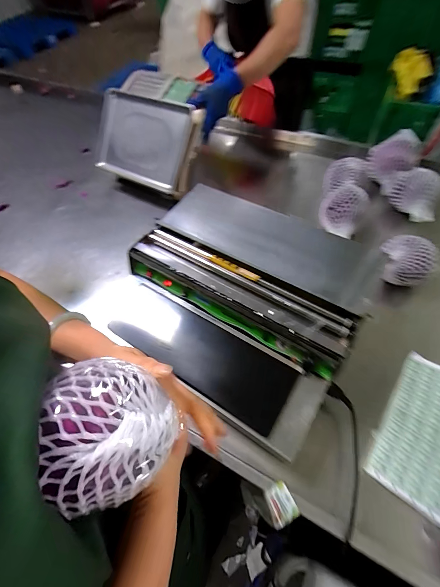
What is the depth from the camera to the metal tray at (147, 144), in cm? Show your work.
Opposite edges: (98, 132), (195, 155)
Physical size across the view ≈ 31.3 cm
Apparent size = √((195 - 98)² + (155 - 132)²) = 100 px
Focal length ≈ 280 px
Depth = focal length × physical size / apparent size = 280 × 31.3 / 100 = 87.6 cm
